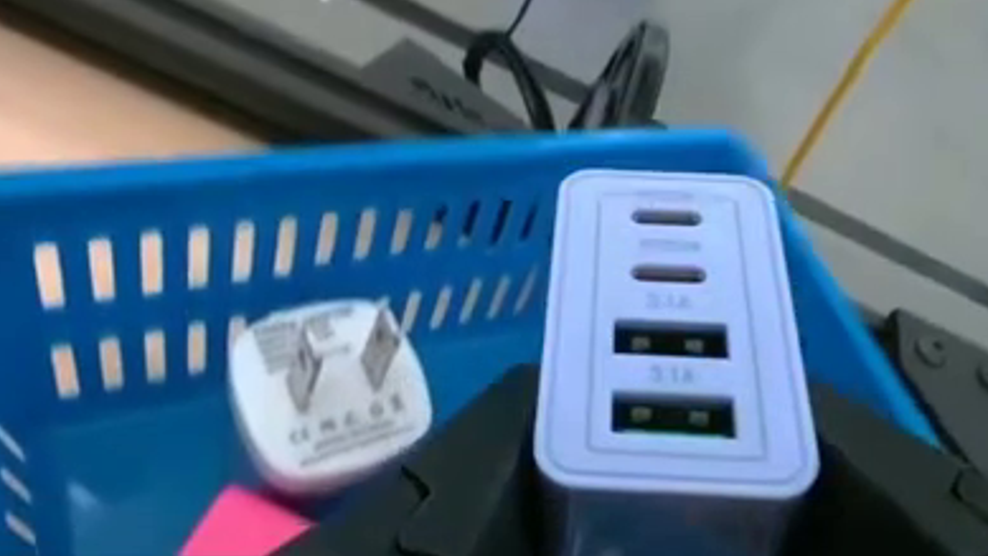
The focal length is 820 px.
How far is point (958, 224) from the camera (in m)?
1.902
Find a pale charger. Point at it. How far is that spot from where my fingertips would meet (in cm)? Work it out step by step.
Where the fingertips would meet: at (647, 396), depth ≈ 10.9 cm
Pale charger: at (671, 338), depth ≈ 9.3 cm
Ahead = object depth − fingertip depth = 9.3 − 10.9 = -1.6 cm
Right of the fingertips ≈ 0.1 cm
Down from the fingertips ≈ -0.9 cm
Distance = √(ahead² + right² + down²) = √((-1.6)² + 0.1² + (-0.9)²) = 1.8 cm
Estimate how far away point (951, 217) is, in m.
1.906
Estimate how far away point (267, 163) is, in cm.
12.9
